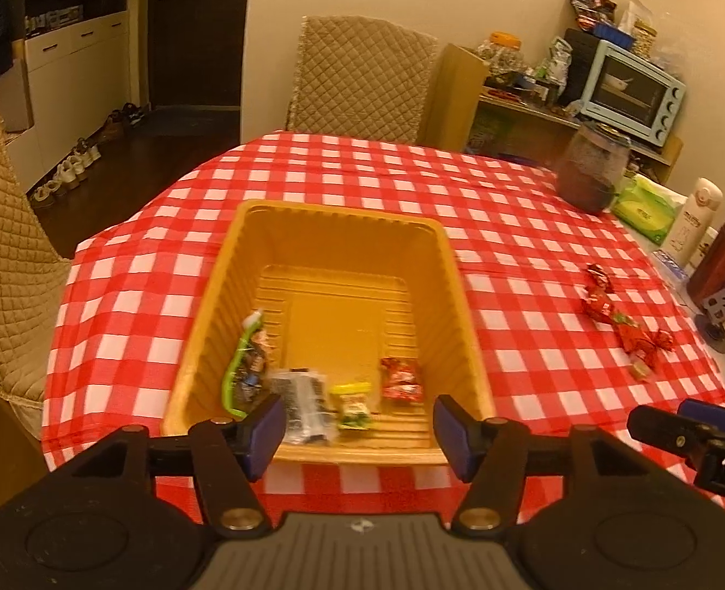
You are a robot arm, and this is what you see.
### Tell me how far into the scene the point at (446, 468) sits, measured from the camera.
~29.2 cm

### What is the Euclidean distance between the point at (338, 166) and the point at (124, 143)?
~237.5 cm

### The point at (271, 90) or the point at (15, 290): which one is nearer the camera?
the point at (15, 290)

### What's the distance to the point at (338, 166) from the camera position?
~63.7 cm

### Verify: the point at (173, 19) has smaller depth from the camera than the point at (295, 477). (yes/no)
no

